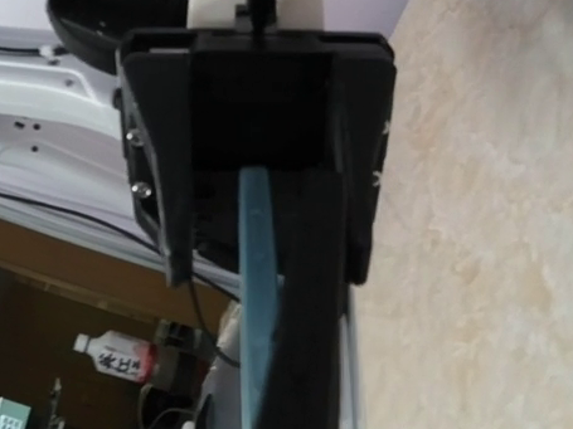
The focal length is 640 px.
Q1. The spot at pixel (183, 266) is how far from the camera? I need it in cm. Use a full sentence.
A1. Relative to the camera, the spot at pixel (183, 266) sits at a depth of 16.6 centimeters.

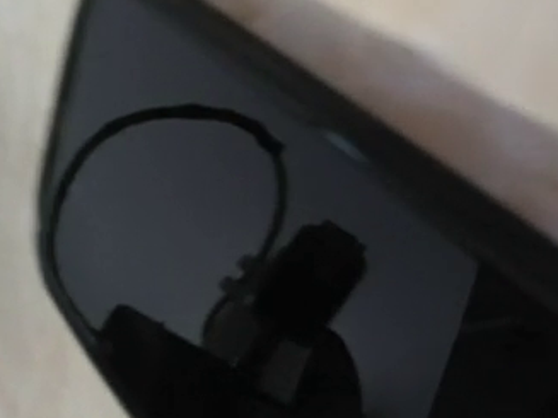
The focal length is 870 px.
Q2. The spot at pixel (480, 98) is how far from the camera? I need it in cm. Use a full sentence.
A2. Relative to the camera, the spot at pixel (480, 98) sits at a depth of 11.1 centimeters.

